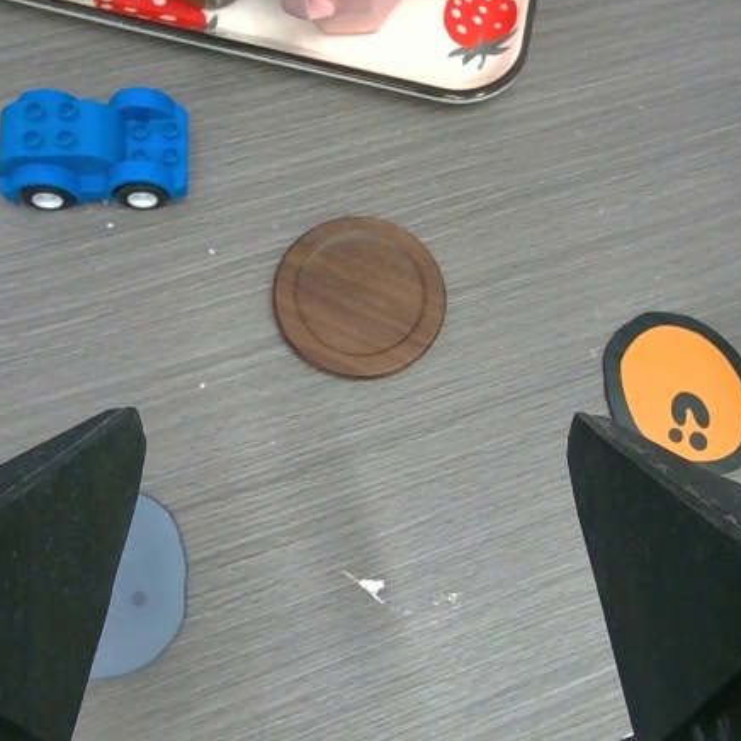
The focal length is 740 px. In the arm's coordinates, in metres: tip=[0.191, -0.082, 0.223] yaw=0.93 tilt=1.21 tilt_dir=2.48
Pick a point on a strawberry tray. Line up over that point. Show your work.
Strawberry tray: at (444, 53)
Spot straight below the gripper: (324, 523)
Gap right in the picture ≈ 0.065 m
Gap up in the picture ≈ 0.272 m
Picture right, in the arm's axes = (cos(yaw), sin(yaw)) = (cos(0.93), sin(0.93)) = (0.598, 0.802)
Picture up, in the arm's axes = (-sin(yaw), cos(yaw)) = (-0.802, 0.598)
Move = gap right × picture right + gap up × picture up = 0.065 × (0.598, 0.802) + 0.272 × (-0.802, 0.598) = (-0.179, 0.215) m
Goal = tip + move = (0.191, -0.082) + (-0.179, 0.215) = (0.012, 0.133) m
Distance to move = √((-0.179)² + 0.215²) = 0.280 m
Lined up to begin with (within 0.02 m)? 0.280 ≥ 0.02, so no
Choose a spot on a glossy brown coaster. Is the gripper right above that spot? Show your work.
Glossy brown coaster: at (359, 294)
Spot straight below the gripper: (324, 523)
Gap right in the picture ≈ 0.015 m
Gap up in the picture ≈ 0.115 m
Picture right, in the arm's axes = (cos(yaw), sin(yaw)) = (cos(0.93), sin(0.93)) = (0.598, 0.802)
Picture up, in the arm's axes = (-sin(yaw), cos(yaw)) = (-0.802, 0.598)
Move = gap right × picture right + gap up × picture up = 0.015 × (0.598, 0.802) + 0.115 × (-0.802, 0.598) = (-0.083, 0.081) m
Goal = tip + move = (0.191, -0.082) + (-0.083, 0.081) = (0.108, -0.001) m
Distance to move = √((-0.083)² + 0.081²) = 0.116 m
Lined up (within 0.02 m)? 0.116 ≥ 0.02, so no
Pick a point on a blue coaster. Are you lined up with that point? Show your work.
Blue coaster: at (148, 588)
Spot straight below the gripper: (324, 523)
Gap right in the picture ≈ -0.079 m
Gap up in the picture ≈ -0.031 m
Picture right, in the arm's axes = (cos(yaw), sin(yaw)) = (cos(0.93), sin(0.93)) = (0.598, 0.802)
Picture up, in the arm's axes = (-sin(yaw), cos(yaw)) = (-0.802, 0.598)
Move = gap right × picture right + gap up × picture up = -0.079 × (0.598, 0.802) + (-0.031) × (-0.802, 0.598) = (-0.022, -0.082) m
Goal = tip + move = (0.191, -0.082) + (-0.022, -0.082) = (0.169, -0.164) m
Distance to move = √((-0.022)² + (-0.082)²) = 0.085 m
Lined up (within 0.02 m)? 0.085 ≥ 0.02, so no
